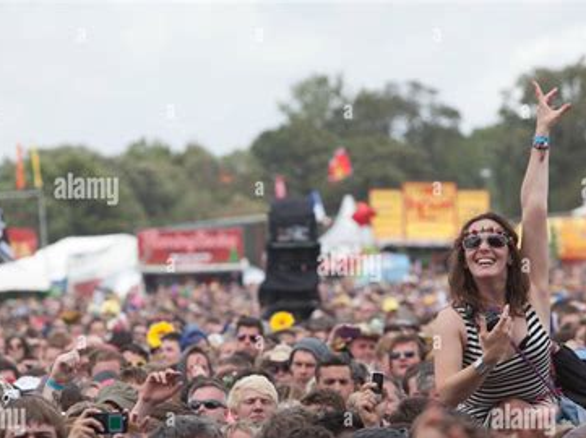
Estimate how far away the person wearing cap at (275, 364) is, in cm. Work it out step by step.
Edges: (277, 344), (277, 384)
Real size ≈ 28.5 cm
Apparent size = 384 − 344 = 40 px
Focal length ≈ 1720 px
Distance = focal length × real size ÷ apparent size = 1720 × 28.5 ÷ 40 = 1225.5 cm
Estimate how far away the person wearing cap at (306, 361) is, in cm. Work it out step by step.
Edges: (318, 338), (292, 383)
Real size ≈ 35.2 cm
Apparent size = √((318 − 292)² + (383 − 338)²) = 52 px
Distance = focal length × real size ÷ apparent size = 1720 × 35.2 ÷ 52 = 1164.3 cm
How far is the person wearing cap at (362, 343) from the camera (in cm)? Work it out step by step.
Edges: (371, 327), (357, 362)
Real size ≈ 29.7 cm
Apparent size = √((371 − 357)² + (362 − 327)²) = 38 px
Distance = focal length × real size ÷ apparent size = 1720 × 29.7 ÷ 38 = 1344.3 cm
